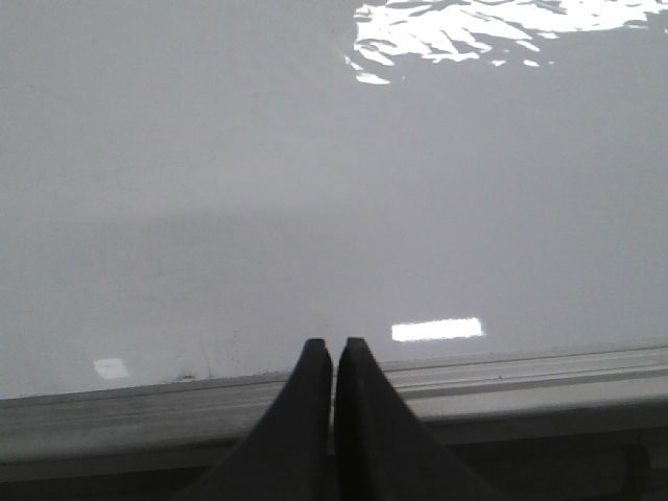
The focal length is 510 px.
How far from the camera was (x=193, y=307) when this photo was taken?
18.5 centimetres

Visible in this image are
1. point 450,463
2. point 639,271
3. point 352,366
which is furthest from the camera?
point 639,271

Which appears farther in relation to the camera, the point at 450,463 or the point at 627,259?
the point at 627,259

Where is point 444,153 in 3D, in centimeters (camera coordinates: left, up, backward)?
(-3.9, 2.7, -18.2)

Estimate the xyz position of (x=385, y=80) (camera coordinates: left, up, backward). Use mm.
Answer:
(-18, 54, -187)

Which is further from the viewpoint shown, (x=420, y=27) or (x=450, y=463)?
(x=420, y=27)

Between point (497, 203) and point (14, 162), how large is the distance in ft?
0.58

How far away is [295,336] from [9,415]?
3.71 inches

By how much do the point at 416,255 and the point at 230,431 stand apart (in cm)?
8.4

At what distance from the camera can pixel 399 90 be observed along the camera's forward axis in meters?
0.19

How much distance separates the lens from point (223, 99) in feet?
0.63

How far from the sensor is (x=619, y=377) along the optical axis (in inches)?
6.57

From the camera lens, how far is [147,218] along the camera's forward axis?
18.9 centimetres

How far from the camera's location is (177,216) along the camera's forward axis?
18.9cm

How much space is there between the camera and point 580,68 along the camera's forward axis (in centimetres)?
18.1

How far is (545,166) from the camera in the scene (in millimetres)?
179

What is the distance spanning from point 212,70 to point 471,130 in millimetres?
97

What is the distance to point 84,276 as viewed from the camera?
18.8 centimetres

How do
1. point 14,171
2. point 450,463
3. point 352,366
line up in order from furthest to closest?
point 14,171
point 352,366
point 450,463

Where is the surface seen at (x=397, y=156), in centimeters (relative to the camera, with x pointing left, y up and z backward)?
(-2.2, 2.6, -18.4)

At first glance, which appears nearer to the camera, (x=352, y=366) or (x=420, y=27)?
(x=352, y=366)

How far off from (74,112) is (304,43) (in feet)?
0.29

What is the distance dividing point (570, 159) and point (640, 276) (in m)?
0.04
